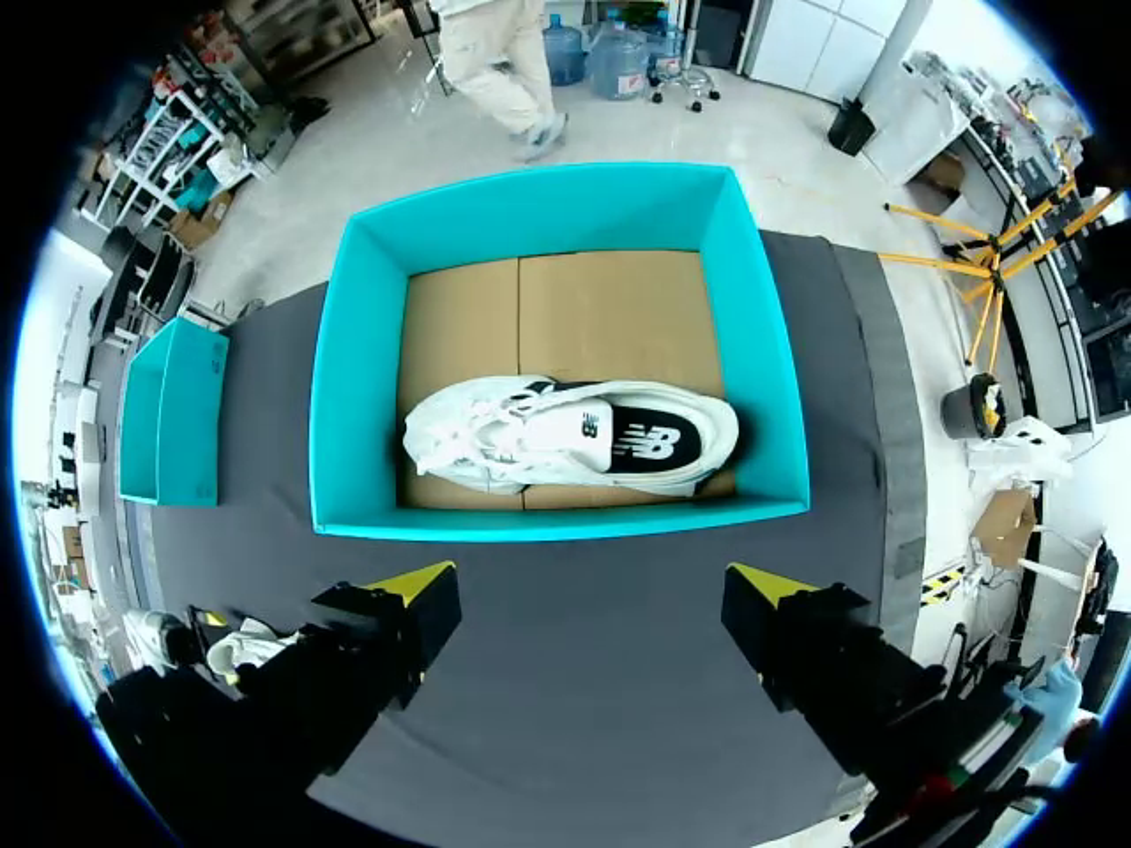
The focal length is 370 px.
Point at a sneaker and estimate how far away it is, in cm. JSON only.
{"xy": [488, 433], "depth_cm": 28.2}
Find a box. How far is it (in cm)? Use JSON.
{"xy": [633, 207], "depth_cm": 31.2}
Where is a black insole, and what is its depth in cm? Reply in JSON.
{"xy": [654, 440], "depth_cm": 31.3}
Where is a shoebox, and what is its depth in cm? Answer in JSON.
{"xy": [568, 272], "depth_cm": 38.5}
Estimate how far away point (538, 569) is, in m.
0.353
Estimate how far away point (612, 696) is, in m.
0.333
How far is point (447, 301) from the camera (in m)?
0.385
